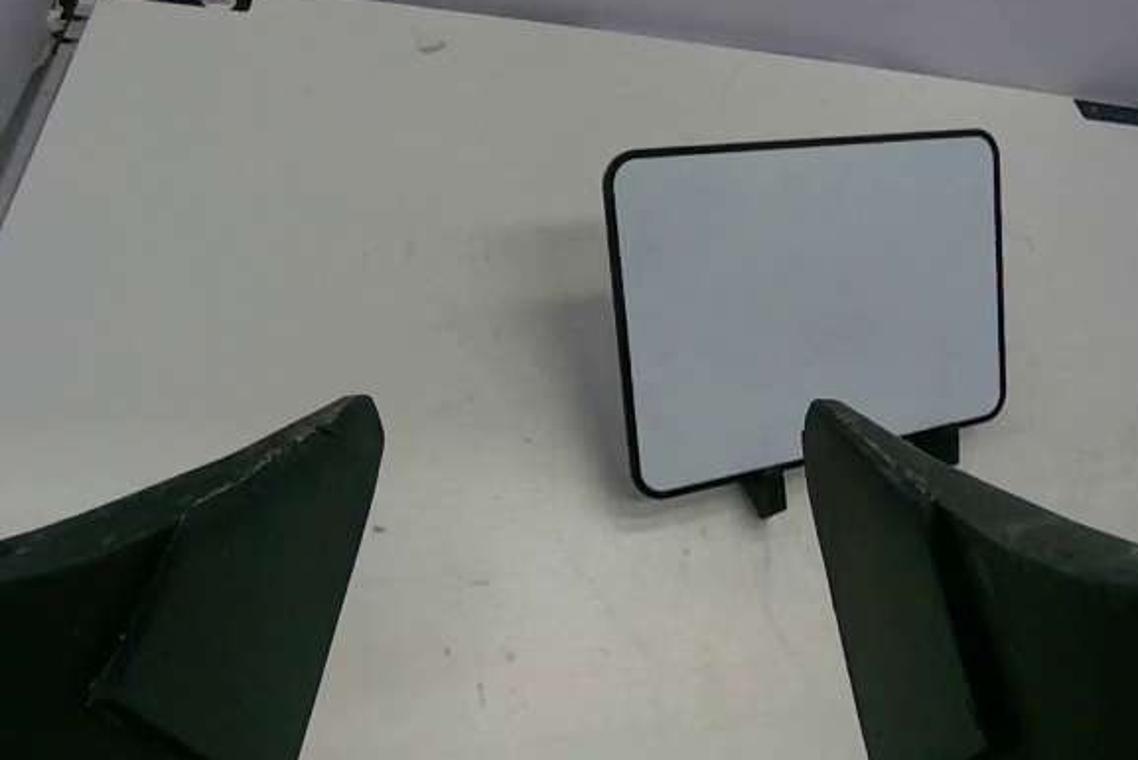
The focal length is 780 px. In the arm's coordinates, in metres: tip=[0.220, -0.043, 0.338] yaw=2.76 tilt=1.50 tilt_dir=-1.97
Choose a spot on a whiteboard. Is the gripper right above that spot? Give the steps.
Whiteboard: pixel (791, 275)
Going straight down, the gripper lands at: (453, 701)
Offset right in the image ≈ 0.175 m
Offset up in the image ≈ 0.243 m
Image right, in the arm's axes = (cos(yaw), sin(yaw)) = (cos(2.76), sin(2.76)) = (-0.928, 0.372)
Image up, in the arm's axes = (-sin(yaw), cos(yaw)) = (-0.372, -0.928)
Move = offset right · image right + offset up · image up = 0.175 · (-0.928, 0.372) + 0.243 · (-0.372, -0.928) = (-0.253, -0.160) m
Goal = tip + move = (0.220, -0.043) + (-0.253, -0.160) = (-0.033, -0.203) m
Length of the move = √((-0.253)² + (-0.160)²) = 0.299 m
Lined up (within 0.02 m)? 0.299 ≥ 0.02, so no
